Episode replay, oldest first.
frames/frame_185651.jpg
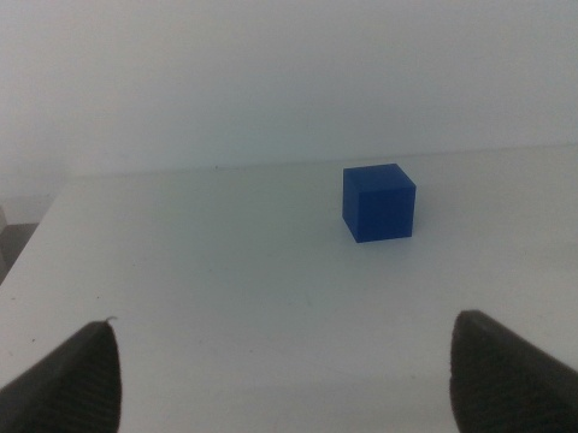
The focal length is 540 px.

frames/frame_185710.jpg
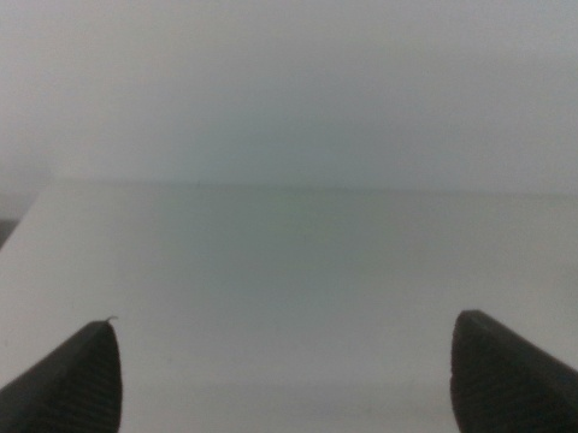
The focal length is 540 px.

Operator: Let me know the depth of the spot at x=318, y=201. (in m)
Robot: Roughly 0.62 meters
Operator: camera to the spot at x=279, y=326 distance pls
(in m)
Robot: Roughly 0.43 meters
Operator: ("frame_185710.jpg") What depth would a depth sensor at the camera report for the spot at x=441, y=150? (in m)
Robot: Roughly 0.65 meters
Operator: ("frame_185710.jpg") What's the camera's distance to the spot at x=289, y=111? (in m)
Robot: Roughly 0.61 meters
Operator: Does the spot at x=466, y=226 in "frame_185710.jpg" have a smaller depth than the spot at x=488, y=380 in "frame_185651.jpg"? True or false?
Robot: False
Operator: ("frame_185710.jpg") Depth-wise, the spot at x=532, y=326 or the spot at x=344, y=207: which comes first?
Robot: The spot at x=532, y=326
